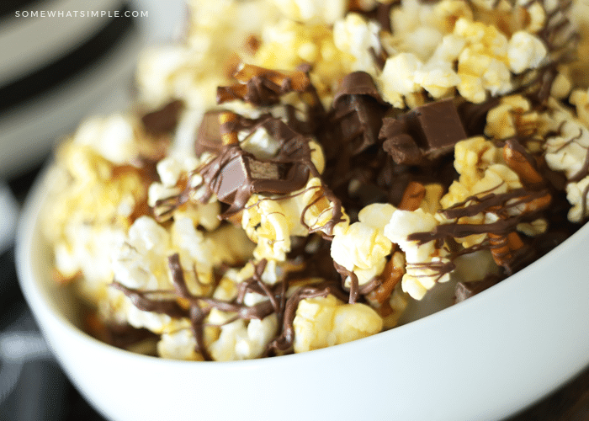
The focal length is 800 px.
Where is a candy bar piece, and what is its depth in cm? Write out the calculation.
Pixel: (422, 132)
Edges: (383, 146), (459, 119)
Apparent size = √((459 − 383)² + (146 − 119)²) = 81 px
Actual size ≈ 2.8 cm
Depth = focal length × actual size / apparent size = 800 × 2.8 / 81 = 27.7 cm
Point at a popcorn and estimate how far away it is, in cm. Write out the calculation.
Pixel: (416, 253)
Edges: (405, 210), (429, 289)
Apparent size = √((429 − 405)² + (289 − 210)²) = 83 px
Actual size ≈ 2.6 cm
Depth = focal length × actual size / apparent size = 800 × 2.6 / 83 = 25.1 cm
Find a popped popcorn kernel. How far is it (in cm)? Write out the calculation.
Pixel: (332, 322)
Edges: (294, 327), (381, 318)
Apparent size = √((381 − 294)² + (327 − 318)²) = 87 px
Actual size ≈ 3.0 cm
Depth = focal length × actual size / apparent size = 800 × 3.0 / 87 = 27.6 cm
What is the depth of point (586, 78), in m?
0.314
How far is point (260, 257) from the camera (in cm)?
28.2
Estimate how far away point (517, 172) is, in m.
0.273
